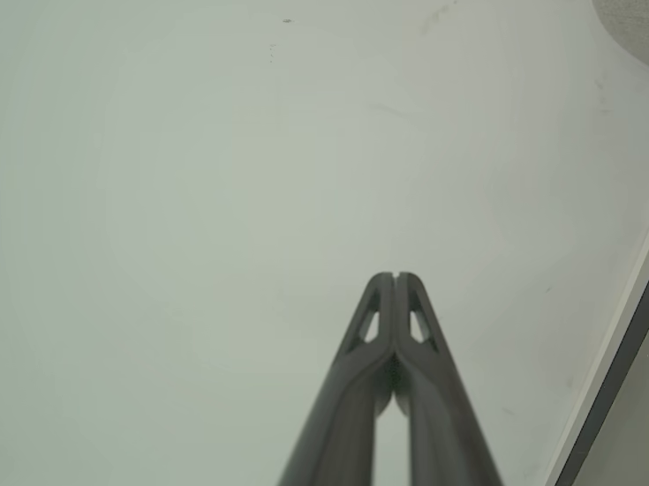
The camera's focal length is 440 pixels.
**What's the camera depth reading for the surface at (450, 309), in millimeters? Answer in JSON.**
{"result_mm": 665}

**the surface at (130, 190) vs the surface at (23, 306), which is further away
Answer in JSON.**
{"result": "surface at (23, 306)"}

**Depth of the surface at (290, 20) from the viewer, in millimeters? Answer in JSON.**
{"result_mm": 506}

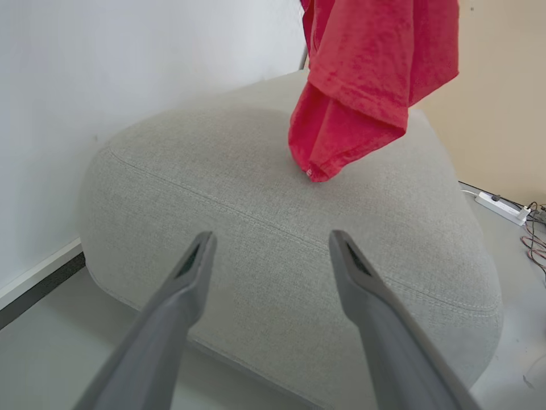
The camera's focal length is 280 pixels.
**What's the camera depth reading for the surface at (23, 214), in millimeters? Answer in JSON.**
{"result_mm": 409}

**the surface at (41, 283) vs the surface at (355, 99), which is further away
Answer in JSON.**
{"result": "surface at (41, 283)"}

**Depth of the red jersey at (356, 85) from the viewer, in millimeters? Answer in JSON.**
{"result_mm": 258}

